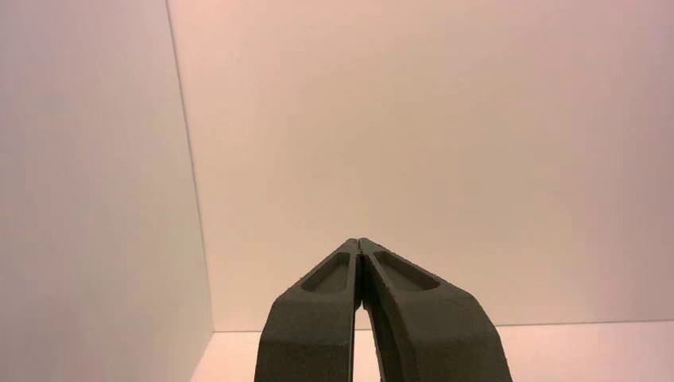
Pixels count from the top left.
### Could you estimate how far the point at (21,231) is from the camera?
About 11.3 inches

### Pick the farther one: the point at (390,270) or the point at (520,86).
The point at (520,86)

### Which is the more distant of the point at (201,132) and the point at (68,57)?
The point at (201,132)

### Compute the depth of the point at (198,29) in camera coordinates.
About 20.8 inches

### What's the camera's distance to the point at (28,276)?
About 11.6 inches

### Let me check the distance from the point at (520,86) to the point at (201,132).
About 20.6 inches

